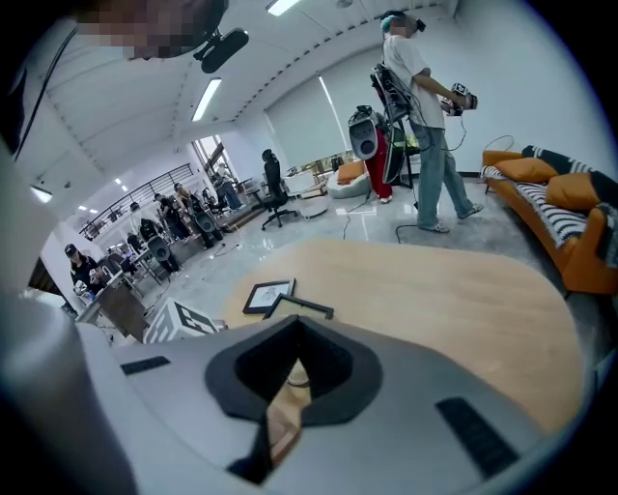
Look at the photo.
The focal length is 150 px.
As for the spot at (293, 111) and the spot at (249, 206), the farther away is the spot at (249, 206).
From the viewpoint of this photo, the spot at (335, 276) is 0.4m away.
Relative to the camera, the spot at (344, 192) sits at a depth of 2.3m.
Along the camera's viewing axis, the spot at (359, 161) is 2.3m out.
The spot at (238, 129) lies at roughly 3.3m from the camera.
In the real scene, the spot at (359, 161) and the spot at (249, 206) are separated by 3.0m, point to point.
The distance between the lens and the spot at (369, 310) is 0.3m.
